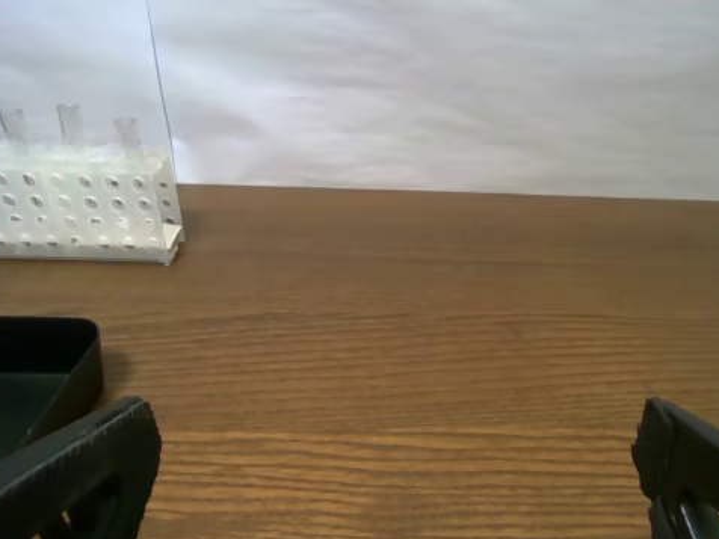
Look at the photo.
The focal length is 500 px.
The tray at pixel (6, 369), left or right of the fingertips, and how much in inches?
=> 10.5 in left to line up with the tray.
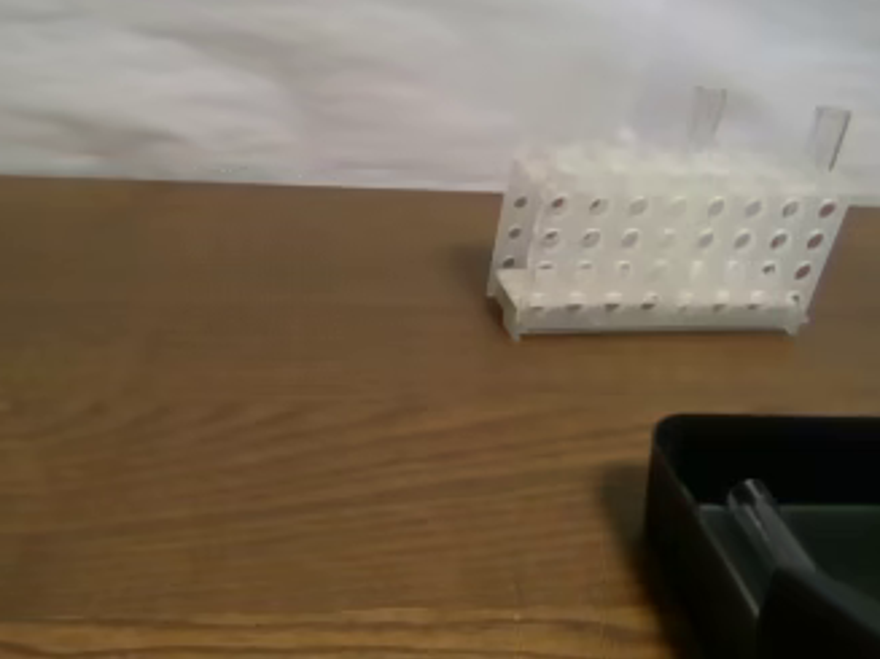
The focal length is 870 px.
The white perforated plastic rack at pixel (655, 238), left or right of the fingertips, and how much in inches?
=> 6.5 in right to line up with the white perforated plastic rack.
